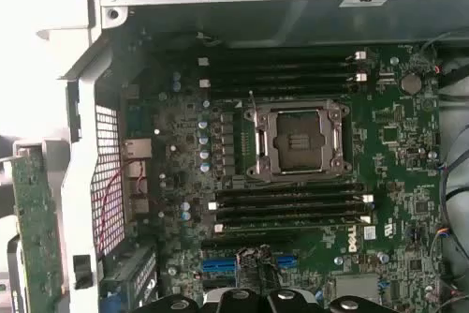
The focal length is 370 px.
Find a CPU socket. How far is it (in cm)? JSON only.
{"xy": [298, 133], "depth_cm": 35.8}
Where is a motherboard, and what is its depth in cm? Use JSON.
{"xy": [289, 171], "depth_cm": 35.8}
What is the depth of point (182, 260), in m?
0.362
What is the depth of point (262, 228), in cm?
35.7
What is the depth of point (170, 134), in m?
0.357
